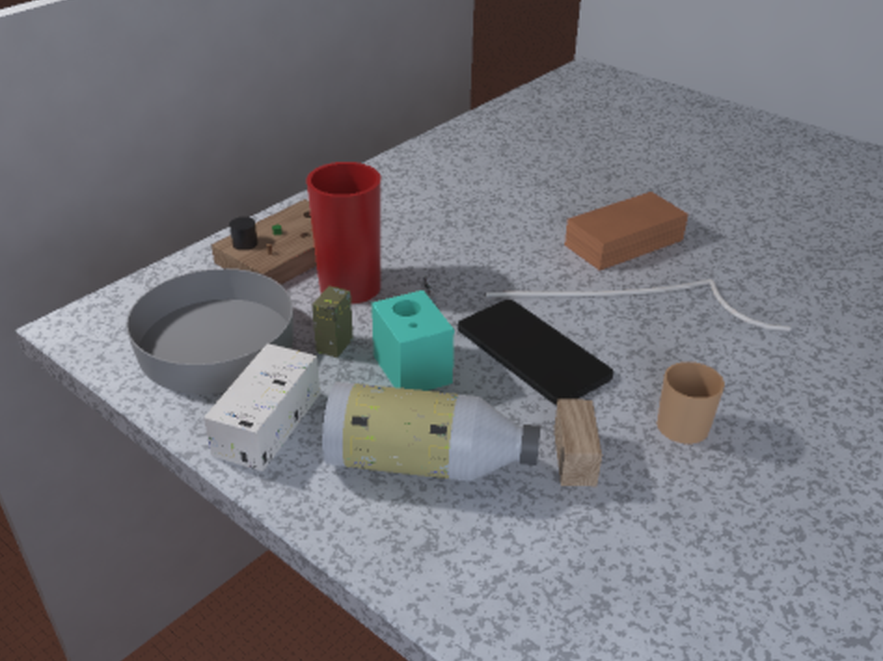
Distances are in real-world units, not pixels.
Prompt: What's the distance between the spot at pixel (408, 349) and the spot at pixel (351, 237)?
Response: 14.5 cm

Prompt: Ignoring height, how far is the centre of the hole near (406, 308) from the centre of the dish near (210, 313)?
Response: 17.6 cm

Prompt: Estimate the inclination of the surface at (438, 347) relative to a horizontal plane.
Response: 90 deg

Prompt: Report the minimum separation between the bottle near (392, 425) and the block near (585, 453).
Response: 1.6 cm

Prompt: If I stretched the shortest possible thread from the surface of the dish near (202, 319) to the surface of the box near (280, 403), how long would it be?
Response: 0.6 cm

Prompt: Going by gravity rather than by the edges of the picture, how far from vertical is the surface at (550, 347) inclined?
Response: 90 deg

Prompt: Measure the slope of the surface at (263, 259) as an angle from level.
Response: 3 deg

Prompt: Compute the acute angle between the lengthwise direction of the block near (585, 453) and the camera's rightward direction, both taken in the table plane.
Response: 89 deg

